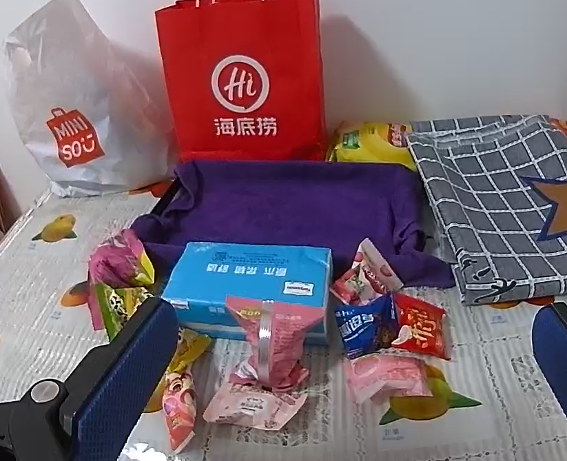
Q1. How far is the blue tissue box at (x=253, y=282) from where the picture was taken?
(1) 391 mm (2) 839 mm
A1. 1

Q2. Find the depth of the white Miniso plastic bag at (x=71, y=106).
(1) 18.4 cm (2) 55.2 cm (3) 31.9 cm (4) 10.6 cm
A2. 2

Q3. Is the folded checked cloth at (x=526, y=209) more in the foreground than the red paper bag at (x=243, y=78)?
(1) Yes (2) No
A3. 1

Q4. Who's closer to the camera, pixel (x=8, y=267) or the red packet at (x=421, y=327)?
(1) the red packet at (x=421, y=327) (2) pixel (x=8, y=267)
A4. 1

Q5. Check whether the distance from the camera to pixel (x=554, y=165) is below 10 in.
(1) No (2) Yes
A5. 1

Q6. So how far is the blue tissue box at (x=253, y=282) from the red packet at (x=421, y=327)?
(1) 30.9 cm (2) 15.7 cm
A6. 2

